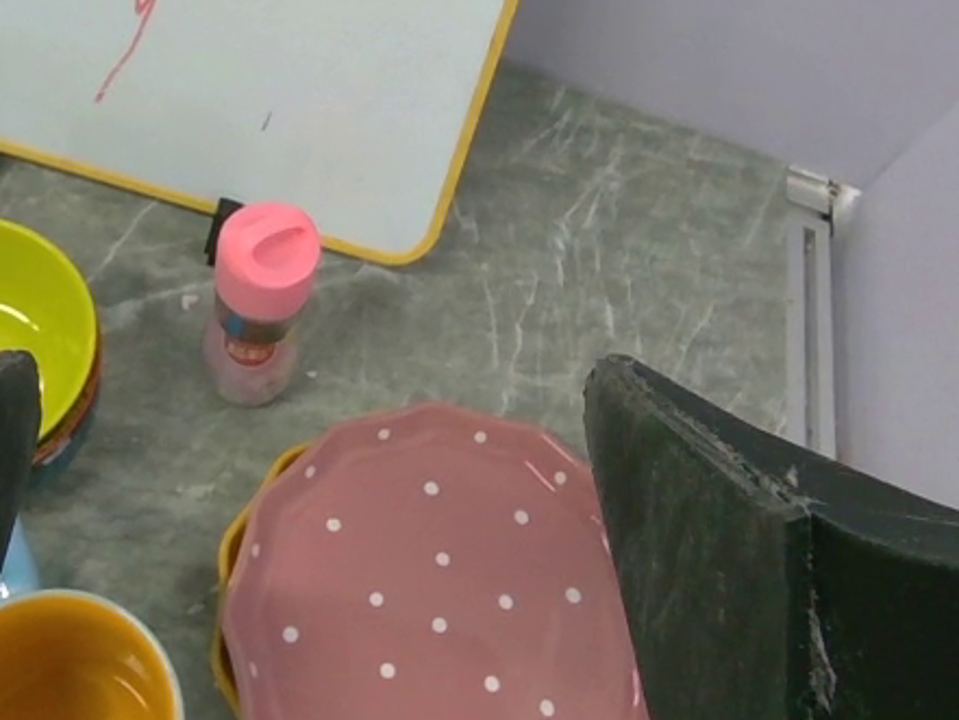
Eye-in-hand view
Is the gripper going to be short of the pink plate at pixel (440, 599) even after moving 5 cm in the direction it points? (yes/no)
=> yes
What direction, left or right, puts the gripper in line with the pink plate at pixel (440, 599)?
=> Going by the photo, right.
